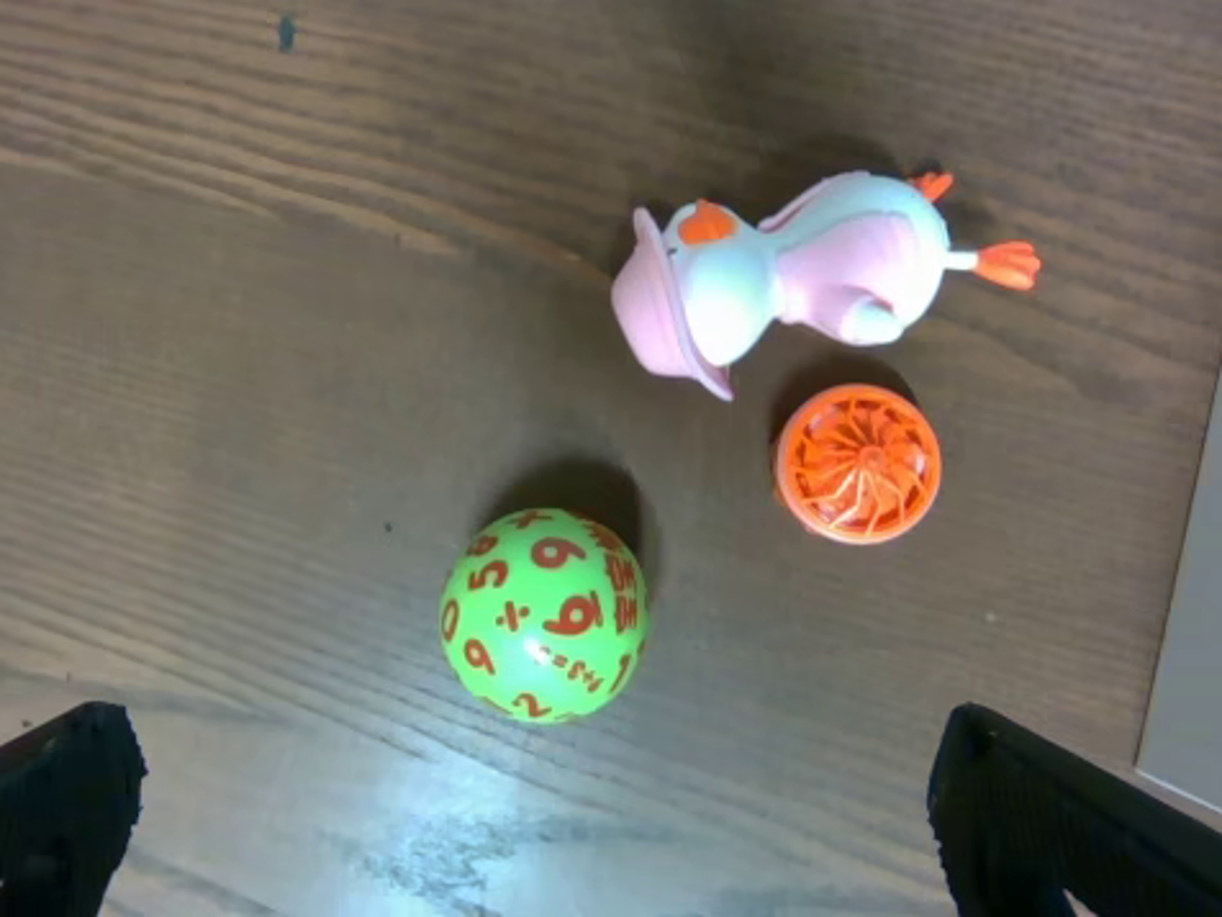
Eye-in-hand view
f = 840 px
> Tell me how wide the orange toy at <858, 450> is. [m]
About 0.052 metres.
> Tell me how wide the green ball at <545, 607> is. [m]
About 0.061 metres.
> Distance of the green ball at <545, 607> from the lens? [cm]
About 23.5 centimetres.
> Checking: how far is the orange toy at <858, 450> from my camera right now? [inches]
About 10.6 inches.
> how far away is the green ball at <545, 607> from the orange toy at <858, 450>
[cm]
About 11.7 centimetres.
